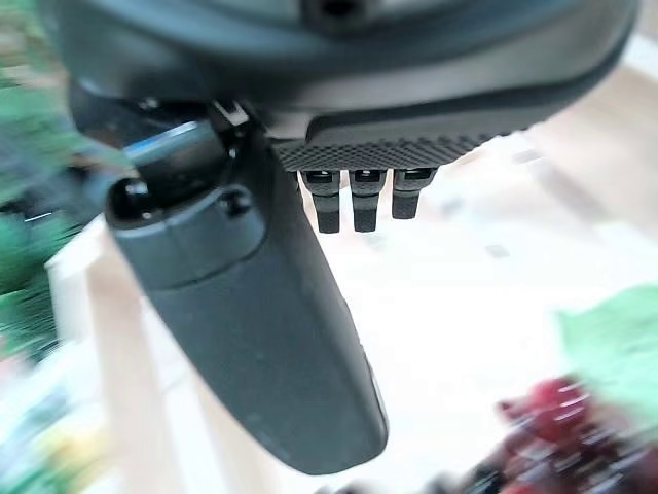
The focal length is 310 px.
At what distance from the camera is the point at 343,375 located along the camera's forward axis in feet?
0.246

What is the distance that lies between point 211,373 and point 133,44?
0.193 ft

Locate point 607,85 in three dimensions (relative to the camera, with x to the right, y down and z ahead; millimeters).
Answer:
(153, -93, 169)

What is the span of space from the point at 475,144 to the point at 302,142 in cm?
3.6

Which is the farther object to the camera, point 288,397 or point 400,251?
point 400,251

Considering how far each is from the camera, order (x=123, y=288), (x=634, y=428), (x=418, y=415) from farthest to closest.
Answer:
(x=123, y=288) > (x=418, y=415) > (x=634, y=428)

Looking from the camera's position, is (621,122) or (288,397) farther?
(621,122)

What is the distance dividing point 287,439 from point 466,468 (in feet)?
0.482

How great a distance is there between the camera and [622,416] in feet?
0.490

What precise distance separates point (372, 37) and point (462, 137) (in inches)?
1.13

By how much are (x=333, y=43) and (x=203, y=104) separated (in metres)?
0.023

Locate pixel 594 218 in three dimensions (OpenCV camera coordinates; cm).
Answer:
(15.7, -2.2, 18.3)

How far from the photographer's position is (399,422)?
0.652 feet

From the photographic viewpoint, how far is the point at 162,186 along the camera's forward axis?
54 mm

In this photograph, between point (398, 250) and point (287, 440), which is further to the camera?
point (398, 250)

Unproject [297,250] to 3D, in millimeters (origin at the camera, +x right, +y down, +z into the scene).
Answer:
(-6, -1, 63)

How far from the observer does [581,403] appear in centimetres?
15.9

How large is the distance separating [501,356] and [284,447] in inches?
6.01

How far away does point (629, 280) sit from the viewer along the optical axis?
0.166 meters

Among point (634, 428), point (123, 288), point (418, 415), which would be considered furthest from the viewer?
point (123, 288)

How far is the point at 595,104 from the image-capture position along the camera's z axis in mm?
187

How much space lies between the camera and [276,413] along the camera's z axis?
0.075 m

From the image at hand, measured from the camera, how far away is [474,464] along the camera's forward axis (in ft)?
0.567
